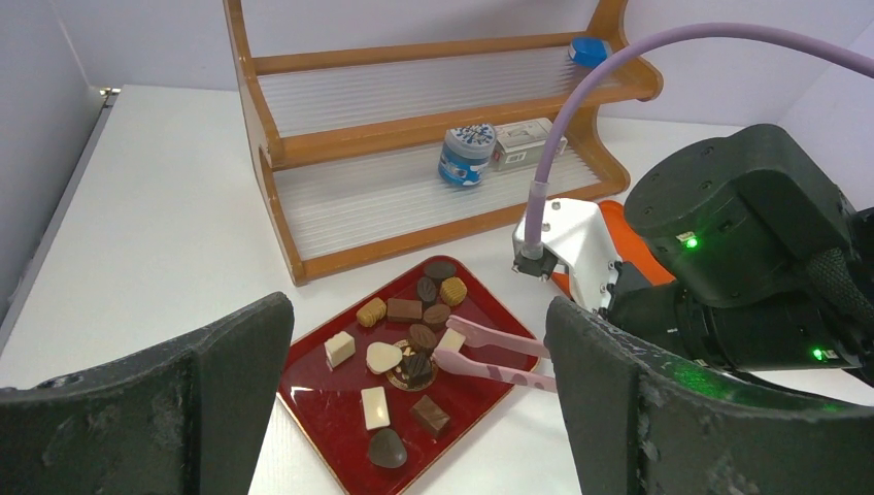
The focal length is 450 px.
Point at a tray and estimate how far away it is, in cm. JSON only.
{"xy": [320, 392], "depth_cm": 41.3}
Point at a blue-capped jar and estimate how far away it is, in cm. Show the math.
Position in the image: (468, 143)
Endpoints: (442, 148), (490, 158)
Size in the image = √((490 - 442)² + (158 - 148)²) = 49 px
True size ≈ 6.3 cm
Depth = focal length × true size / size in the image = 450 × 6.3 / 49 = 57.9 cm
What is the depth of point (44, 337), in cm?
40.3
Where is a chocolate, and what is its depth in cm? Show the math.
Position in the image: (429, 415)
Endpoints: (416, 403), (443, 428)
Size in the image = √((443 - 416)² + (428 - 403)²) = 37 px
True size ≈ 3.3 cm
Depth = focal length × true size / size in the image = 450 × 3.3 / 37 = 40.1 cm
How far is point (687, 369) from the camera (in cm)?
8.5
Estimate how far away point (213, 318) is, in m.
0.442
